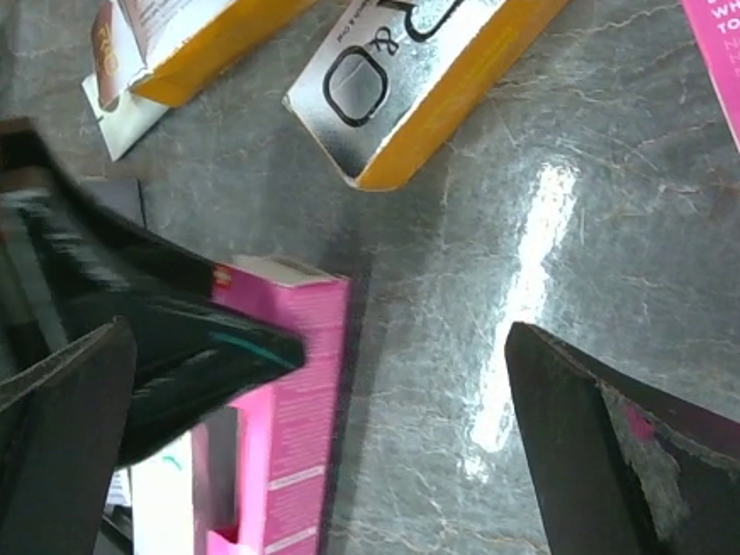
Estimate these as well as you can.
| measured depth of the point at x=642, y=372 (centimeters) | 22.6 |
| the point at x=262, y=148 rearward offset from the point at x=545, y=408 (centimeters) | 18.0 |
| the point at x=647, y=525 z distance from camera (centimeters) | 9.1 |
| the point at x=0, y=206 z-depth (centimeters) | 16.1 |
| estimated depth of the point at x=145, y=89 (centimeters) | 30.5 |
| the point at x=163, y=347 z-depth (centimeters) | 21.2 |
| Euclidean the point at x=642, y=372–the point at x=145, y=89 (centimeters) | 24.4 |
